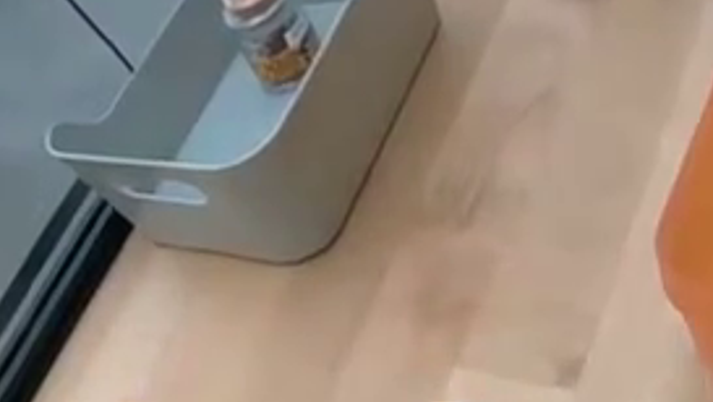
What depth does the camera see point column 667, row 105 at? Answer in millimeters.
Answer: About 396 mm.
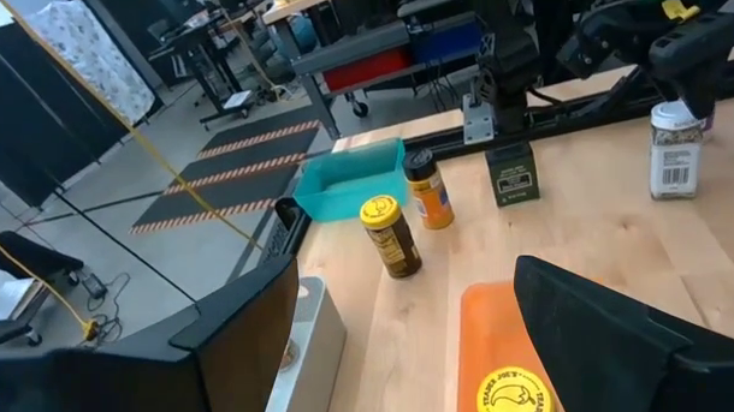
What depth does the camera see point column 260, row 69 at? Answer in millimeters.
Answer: About 4337 mm.
